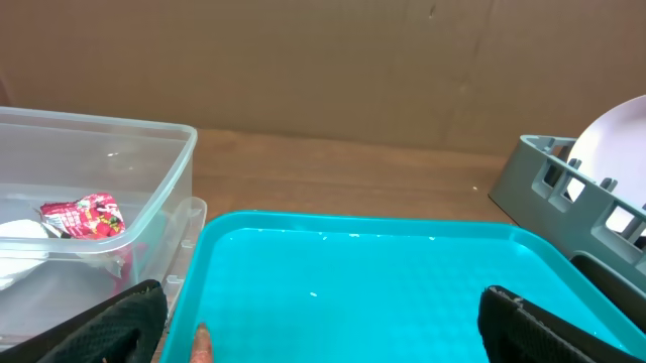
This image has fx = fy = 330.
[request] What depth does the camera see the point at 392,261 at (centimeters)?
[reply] 35.5
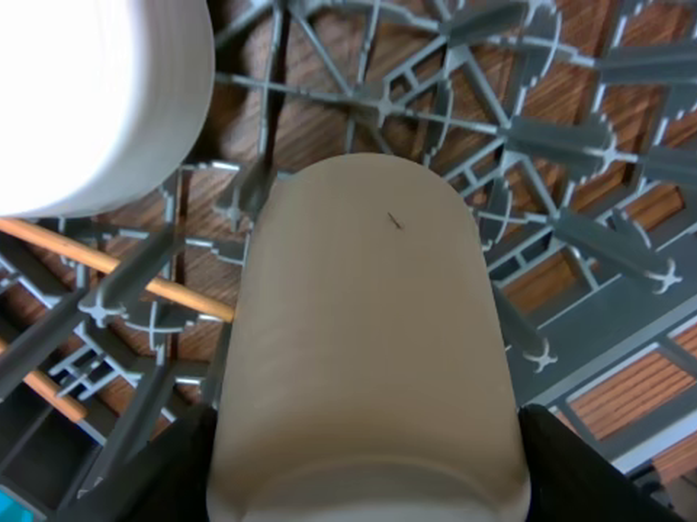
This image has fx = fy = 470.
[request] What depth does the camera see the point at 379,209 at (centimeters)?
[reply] 10.6
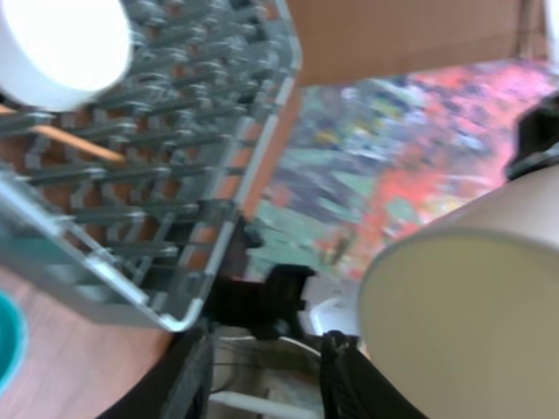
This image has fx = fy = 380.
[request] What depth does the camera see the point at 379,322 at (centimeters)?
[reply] 13.5
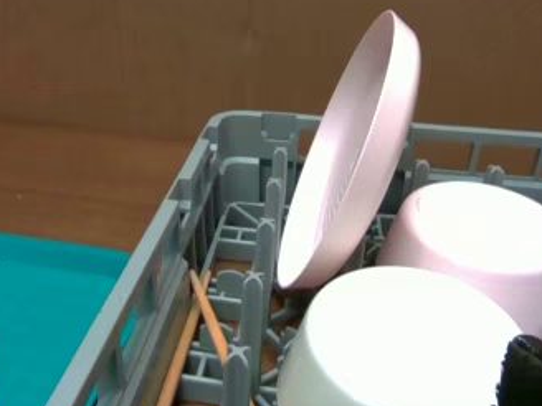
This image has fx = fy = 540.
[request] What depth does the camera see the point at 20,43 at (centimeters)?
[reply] 63.0
